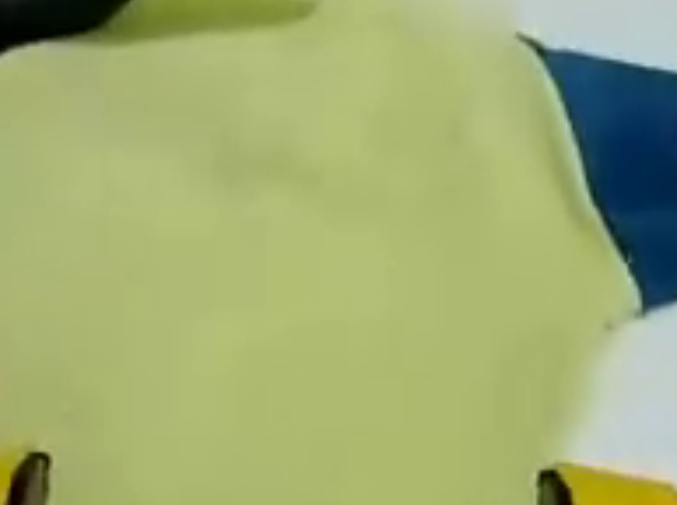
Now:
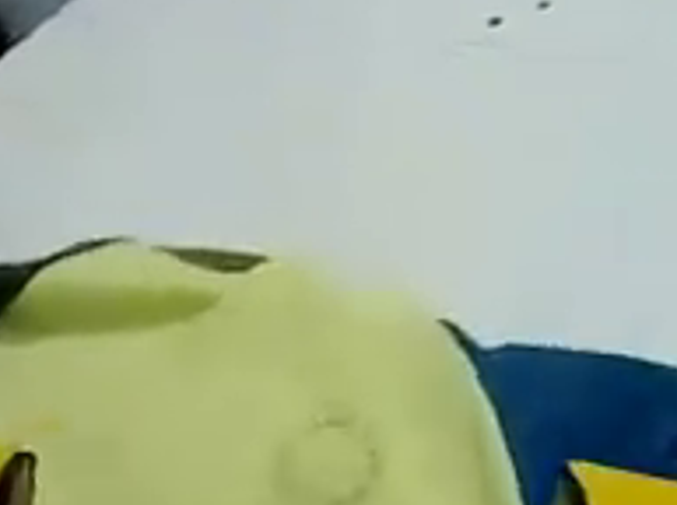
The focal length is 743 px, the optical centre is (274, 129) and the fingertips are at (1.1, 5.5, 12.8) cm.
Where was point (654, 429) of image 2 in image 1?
[672, 118]
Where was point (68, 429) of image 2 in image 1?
[169, 111]
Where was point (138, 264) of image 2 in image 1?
out of view
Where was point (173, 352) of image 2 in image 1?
[270, 49]
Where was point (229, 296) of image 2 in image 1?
[324, 6]
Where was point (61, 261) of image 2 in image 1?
out of view
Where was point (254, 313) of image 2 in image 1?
[345, 20]
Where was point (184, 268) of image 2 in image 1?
out of view
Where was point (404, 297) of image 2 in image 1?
[487, 15]
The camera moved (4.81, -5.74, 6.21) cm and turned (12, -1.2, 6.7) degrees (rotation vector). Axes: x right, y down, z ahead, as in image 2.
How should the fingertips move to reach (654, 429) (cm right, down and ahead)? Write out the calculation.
Same point in image 1: (672, 118)
Lens distortion: too large to triangulate
Depth ~ 18.7 cm
Right of the camera ~ 11.3 cm
Down from the camera ~ 8.9 cm
From the fingertips = (right, down, depth) - fingertips = (11.3, 8.9, 18.7) - (1.1, 5.5, 12.8) = (10.2, 3.4, 5.9) cm
Would the fingertips close on that exact spot? no
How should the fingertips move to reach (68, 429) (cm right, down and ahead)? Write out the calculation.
Same point in image 1: (169, 111)
Lens distortion: too large to triangulate
Depth ~ 28.0 cm
Right of the camera ~ -8.5 cm
Down from the camera ~ 12.3 cm
From the fingertips = (right, down, depth) - fingertips = (-8.5, 12.3, 28.0) - (1.1, 5.5, 12.8) = (-9.6, 6.8, 15.2) cm
Would the fingertips close on that exact spot? no
